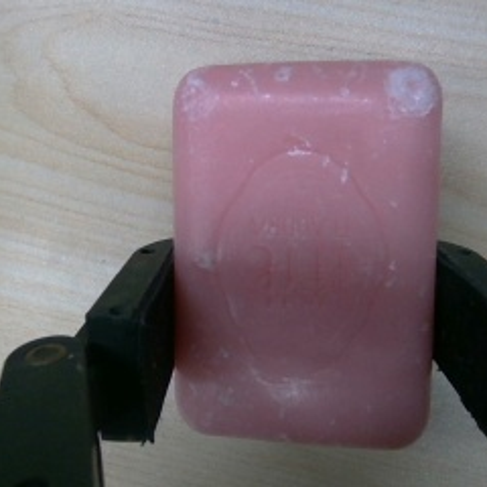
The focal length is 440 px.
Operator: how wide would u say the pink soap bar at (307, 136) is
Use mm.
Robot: 43 millimetres
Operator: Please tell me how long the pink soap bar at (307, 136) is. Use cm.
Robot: 6 centimetres
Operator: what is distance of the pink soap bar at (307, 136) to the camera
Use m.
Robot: 0.07 metres
